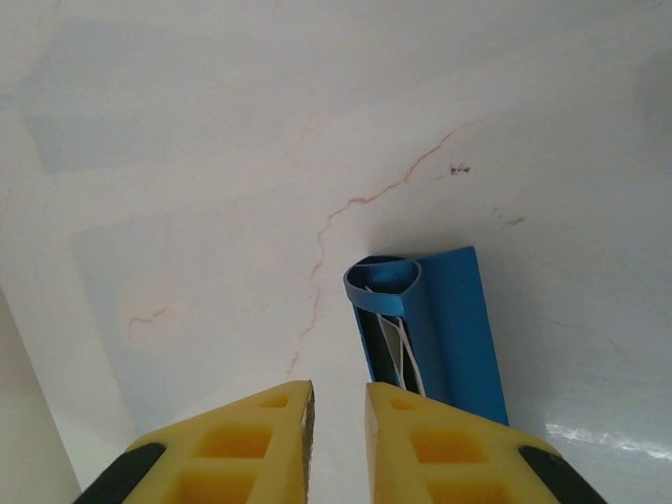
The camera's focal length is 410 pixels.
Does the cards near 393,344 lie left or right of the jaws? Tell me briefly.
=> The cards near 393,344 lies to the gripper's right.
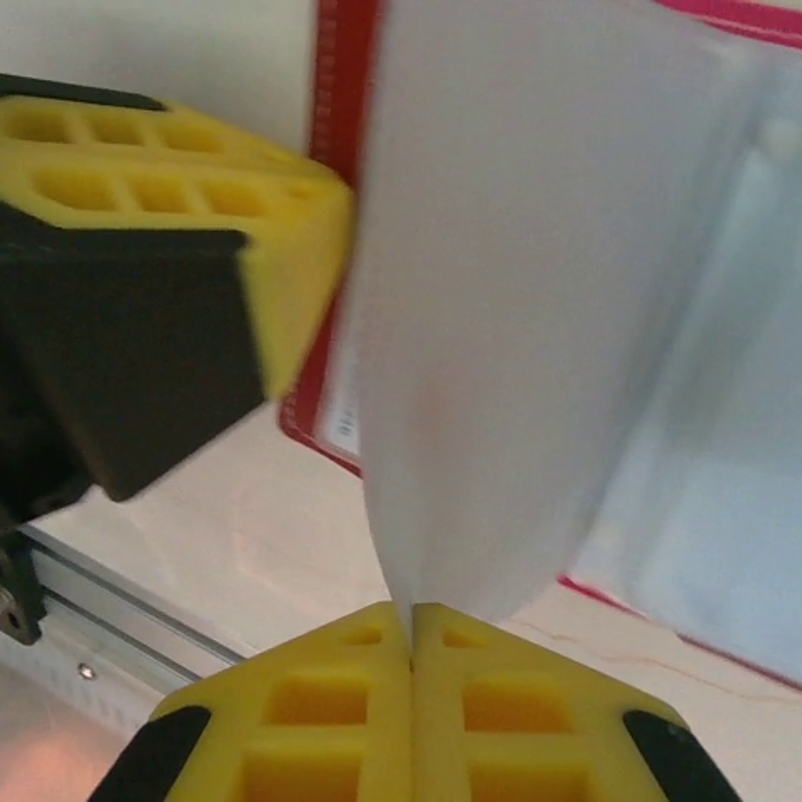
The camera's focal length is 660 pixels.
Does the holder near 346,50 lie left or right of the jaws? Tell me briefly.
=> The holder near 346,50 lies to the gripper's left.
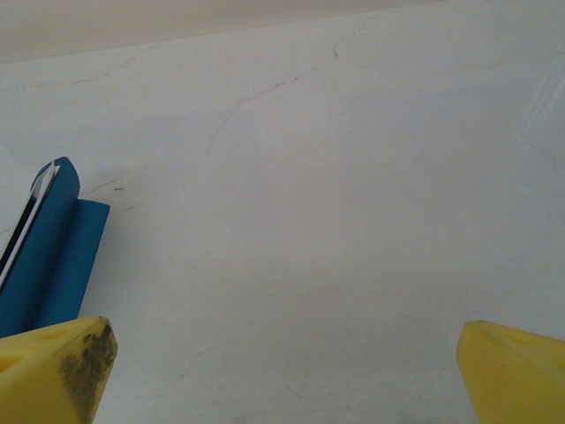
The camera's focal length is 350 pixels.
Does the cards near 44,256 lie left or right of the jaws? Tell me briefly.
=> The cards near 44,256 lies to the gripper's left.
